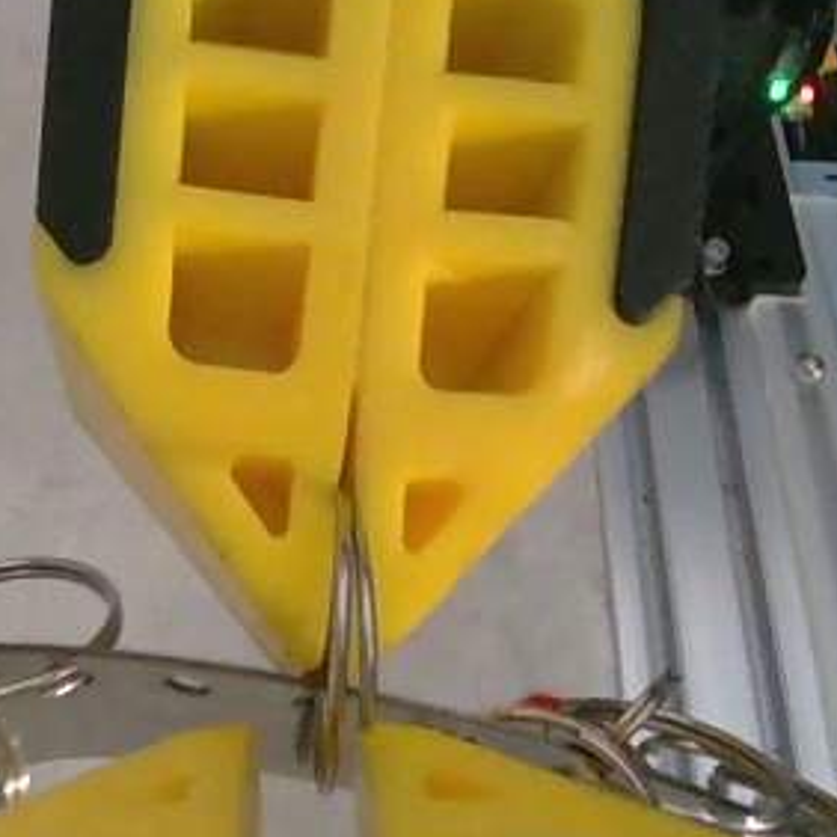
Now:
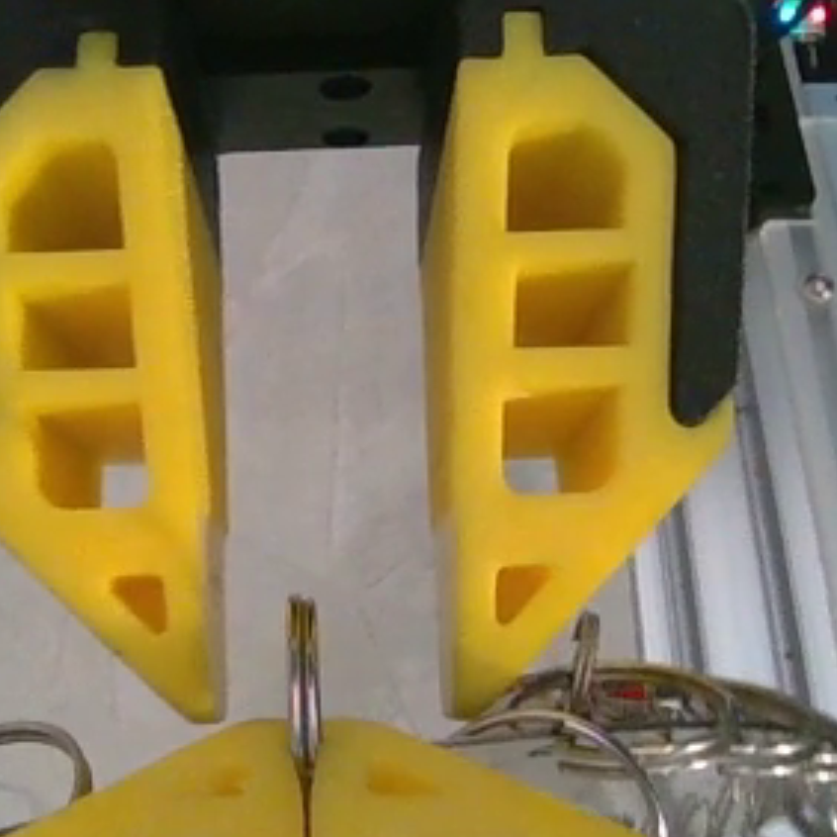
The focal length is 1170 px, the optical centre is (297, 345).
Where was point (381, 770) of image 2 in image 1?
on the gripper
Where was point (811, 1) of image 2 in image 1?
[802, 80]
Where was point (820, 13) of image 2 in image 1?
[809, 92]
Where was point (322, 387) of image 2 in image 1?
hidden
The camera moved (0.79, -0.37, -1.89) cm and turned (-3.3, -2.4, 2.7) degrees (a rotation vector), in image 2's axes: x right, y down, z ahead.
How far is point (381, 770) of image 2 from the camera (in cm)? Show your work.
In image 1: it moves with the camera, so can't triangulate
Depth by eye ≈ 8.1 cm
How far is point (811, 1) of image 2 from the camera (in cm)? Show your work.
In image 1: (802, 80)
Lens distortion: small
Without the rotation = (802, 80) rotated by (3.3, 2.4, -2.7) degrees = (855, -23)
Disparity in x = 855 - 811 = 44 px
Pixels from centre = 855 - 297 = 558 px
Depth = (focal length × move right - pixels from centre × move ahead) / disparity = (1170 × 0.79 - 558 × (-1.89)) / 44 = (924.3 - (-1054.62)) / 44 = 1978.92 / 44 = 45.0 cm
